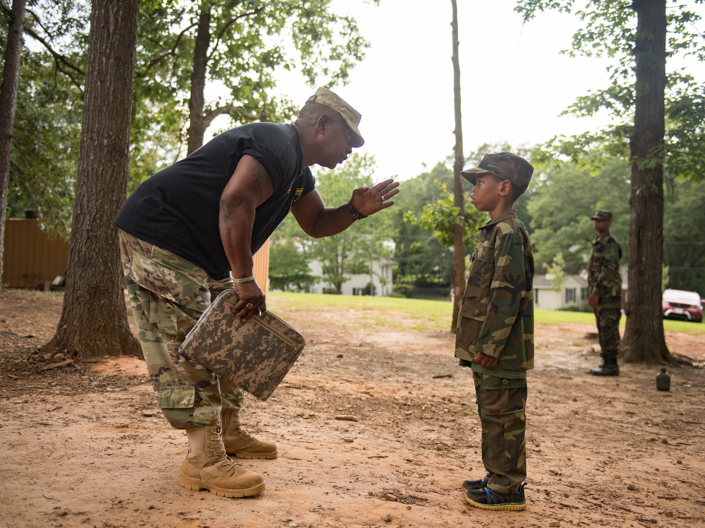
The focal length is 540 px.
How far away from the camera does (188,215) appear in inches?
105

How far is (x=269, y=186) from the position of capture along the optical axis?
2.59 m

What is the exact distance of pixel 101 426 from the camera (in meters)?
3.73

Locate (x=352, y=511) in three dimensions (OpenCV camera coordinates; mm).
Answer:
(-1, 1147, 2489)

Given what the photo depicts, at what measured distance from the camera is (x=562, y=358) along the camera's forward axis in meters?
9.69

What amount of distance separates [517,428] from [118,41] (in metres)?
5.43

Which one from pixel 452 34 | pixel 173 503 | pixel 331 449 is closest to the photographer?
pixel 173 503

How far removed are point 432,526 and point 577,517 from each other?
0.89m

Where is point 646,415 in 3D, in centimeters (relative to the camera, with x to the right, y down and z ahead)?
(312, 161, 564)

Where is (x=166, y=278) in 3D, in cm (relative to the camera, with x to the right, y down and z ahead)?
(-89, 7, 260)

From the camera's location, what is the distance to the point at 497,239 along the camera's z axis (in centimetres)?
295

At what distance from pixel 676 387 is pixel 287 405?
5526 millimetres

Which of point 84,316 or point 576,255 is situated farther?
point 576,255

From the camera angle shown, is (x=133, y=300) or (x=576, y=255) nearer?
(x=133, y=300)

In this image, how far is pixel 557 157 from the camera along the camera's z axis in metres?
10.3

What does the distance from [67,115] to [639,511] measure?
21.5 meters

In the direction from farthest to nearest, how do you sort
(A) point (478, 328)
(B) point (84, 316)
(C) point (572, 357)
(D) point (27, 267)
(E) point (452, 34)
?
(D) point (27, 267)
(E) point (452, 34)
(C) point (572, 357)
(B) point (84, 316)
(A) point (478, 328)

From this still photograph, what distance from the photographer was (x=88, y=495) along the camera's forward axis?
2.47m

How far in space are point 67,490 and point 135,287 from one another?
973mm

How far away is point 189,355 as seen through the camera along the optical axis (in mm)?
2519

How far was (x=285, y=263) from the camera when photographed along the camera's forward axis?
5443 cm

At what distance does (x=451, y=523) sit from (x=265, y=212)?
176 cm

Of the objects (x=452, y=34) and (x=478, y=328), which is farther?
(x=452, y=34)
